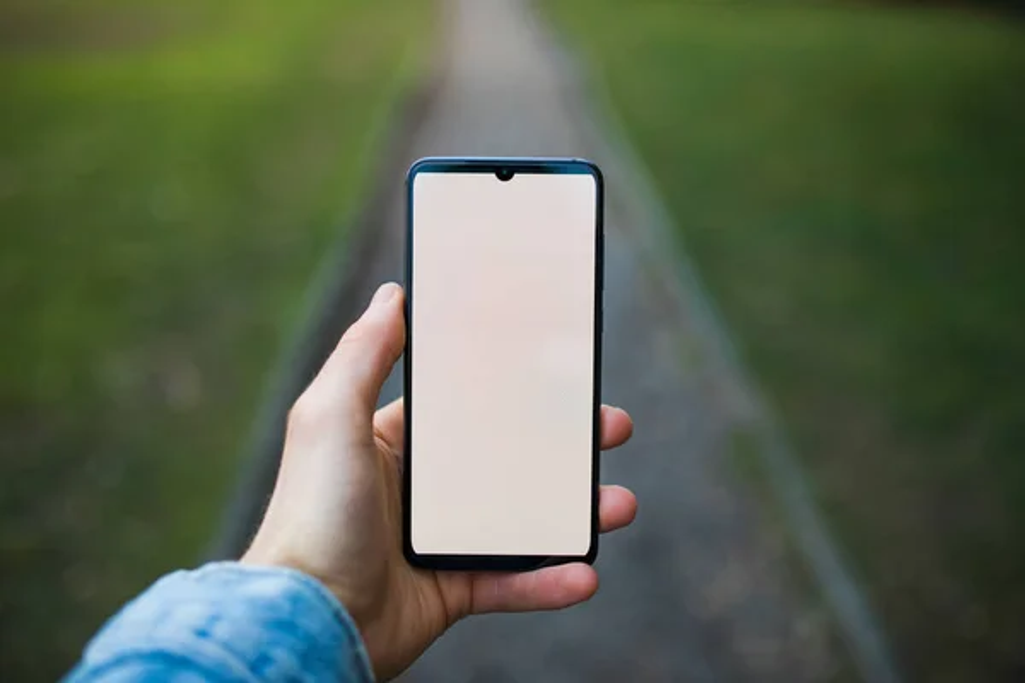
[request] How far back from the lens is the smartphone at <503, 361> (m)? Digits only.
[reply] 0.666
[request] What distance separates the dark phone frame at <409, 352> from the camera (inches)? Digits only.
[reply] 26.0
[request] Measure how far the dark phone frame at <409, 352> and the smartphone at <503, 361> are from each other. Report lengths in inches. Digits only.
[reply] 1.4
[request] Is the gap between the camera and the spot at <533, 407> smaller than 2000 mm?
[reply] yes
